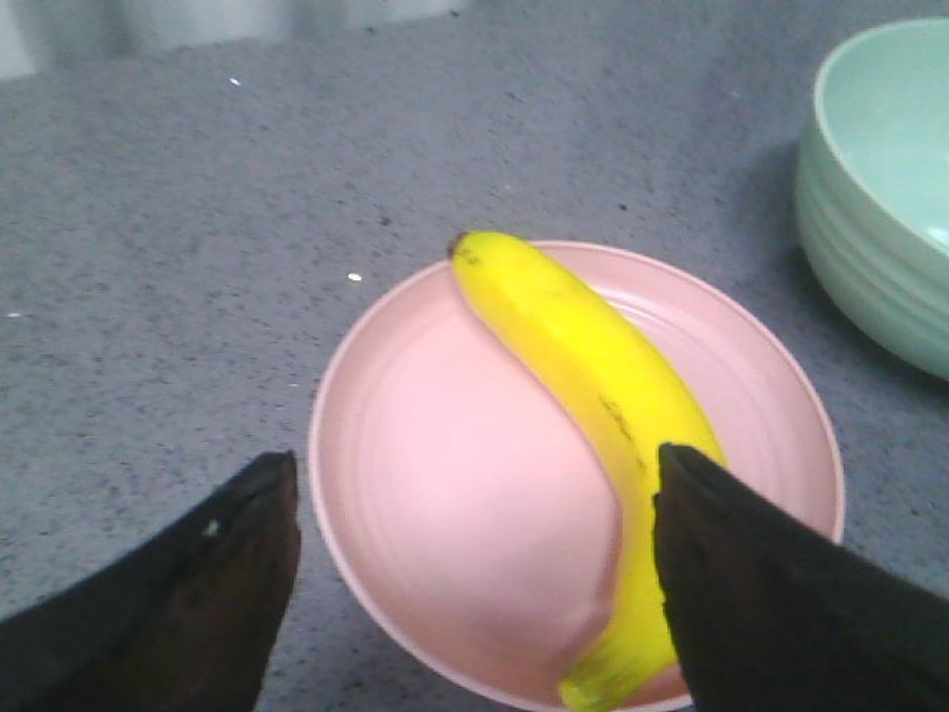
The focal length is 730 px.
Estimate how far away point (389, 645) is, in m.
0.254
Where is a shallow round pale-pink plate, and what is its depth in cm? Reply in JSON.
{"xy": [463, 497], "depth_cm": 28.7}
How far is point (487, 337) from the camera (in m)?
0.337
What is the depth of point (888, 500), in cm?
30.4
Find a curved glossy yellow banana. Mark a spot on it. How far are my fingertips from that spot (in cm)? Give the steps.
Where the fingertips would meet: at (473, 534), depth ~ 11.6 cm
Curved glossy yellow banana: at (620, 392), depth ~ 26.3 cm
Forward = object depth - fingertip depth = 26.3 - 11.6 = 14.7 cm
Right of the fingertips ~ 5.3 cm
Down from the fingertips ~ -0.9 cm
Straight-line distance = sqrt(forward**2 + right**2 + down**2) = sqrt(14.7**2 + 5.3**2 + (-0.9)**2) = 15.7 cm
